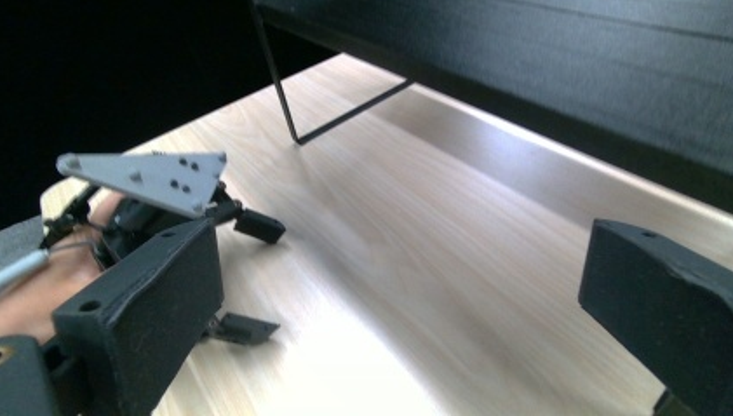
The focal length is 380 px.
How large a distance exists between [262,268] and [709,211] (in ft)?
1.126

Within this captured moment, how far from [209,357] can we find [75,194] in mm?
303

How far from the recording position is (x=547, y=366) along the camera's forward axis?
22.3 centimetres

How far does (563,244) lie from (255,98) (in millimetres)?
419

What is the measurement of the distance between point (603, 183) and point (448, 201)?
0.128m

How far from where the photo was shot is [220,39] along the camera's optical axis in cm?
114.5

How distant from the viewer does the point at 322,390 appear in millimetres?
235

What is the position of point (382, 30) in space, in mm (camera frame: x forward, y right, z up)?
(226, 9, 106)

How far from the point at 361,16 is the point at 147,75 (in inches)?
42.36

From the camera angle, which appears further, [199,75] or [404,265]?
[199,75]

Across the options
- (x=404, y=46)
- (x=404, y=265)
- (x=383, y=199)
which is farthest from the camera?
(x=383, y=199)

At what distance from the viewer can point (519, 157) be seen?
351 mm

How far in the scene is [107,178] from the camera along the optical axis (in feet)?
0.742

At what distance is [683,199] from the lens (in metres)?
0.290

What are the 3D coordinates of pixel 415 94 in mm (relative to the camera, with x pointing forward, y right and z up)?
(457, 59, 137)

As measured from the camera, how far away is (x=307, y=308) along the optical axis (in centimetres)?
27.6

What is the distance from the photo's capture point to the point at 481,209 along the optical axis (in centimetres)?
31.5

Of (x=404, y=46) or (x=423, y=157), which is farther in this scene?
(x=423, y=157)

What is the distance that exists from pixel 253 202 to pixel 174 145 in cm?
17.6

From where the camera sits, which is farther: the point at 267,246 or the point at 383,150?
the point at 383,150

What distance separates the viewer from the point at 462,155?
14.38 inches

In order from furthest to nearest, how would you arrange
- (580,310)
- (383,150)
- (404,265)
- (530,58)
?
(383,150) > (404,265) > (580,310) > (530,58)

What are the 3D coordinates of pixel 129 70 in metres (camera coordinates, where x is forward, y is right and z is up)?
(1.045, -0.662, 0.385)
